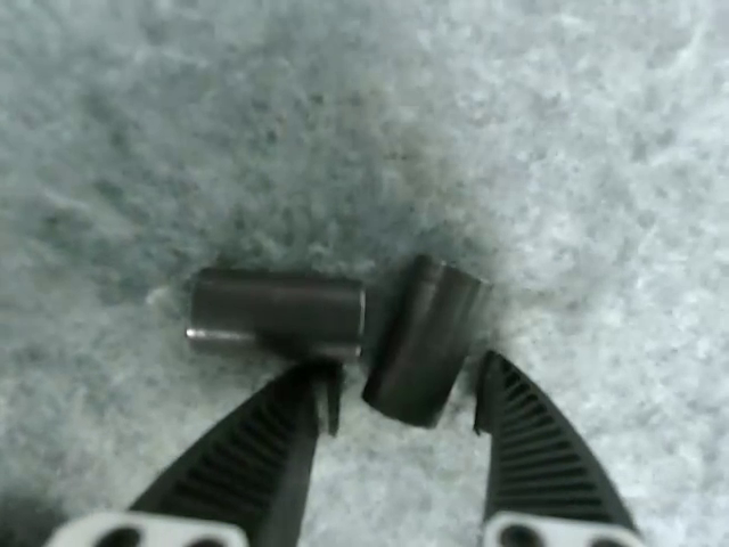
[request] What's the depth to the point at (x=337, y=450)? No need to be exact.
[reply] 113 mm.
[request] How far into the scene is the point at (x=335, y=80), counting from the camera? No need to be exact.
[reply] 104 mm.
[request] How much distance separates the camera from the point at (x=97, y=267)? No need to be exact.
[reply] 102 mm.
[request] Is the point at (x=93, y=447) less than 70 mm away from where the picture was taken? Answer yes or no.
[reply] No.
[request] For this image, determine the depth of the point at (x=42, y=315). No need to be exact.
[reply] 102 mm.
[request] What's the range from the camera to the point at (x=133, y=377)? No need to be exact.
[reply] 106 mm.
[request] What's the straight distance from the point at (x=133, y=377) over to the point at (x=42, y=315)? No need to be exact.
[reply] 21 mm.
